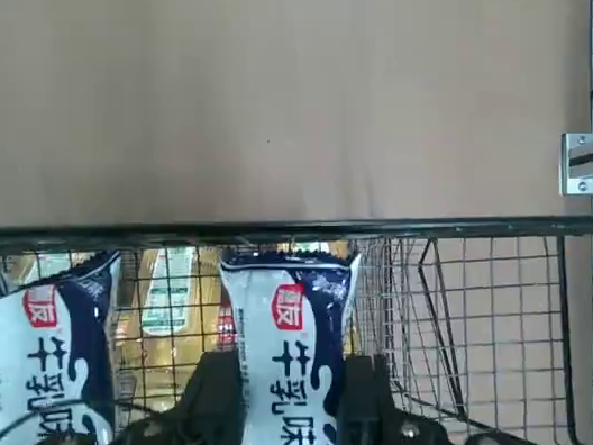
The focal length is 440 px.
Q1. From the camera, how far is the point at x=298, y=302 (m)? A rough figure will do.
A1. Around 0.12m

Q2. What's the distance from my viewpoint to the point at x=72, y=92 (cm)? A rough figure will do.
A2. Around 53cm

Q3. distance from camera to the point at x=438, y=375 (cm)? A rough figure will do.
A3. Around 53cm

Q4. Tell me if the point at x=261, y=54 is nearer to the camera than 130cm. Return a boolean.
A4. True

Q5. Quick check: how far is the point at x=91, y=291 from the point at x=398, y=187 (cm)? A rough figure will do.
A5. Around 43cm

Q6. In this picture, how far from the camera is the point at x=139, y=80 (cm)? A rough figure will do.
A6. Around 54cm

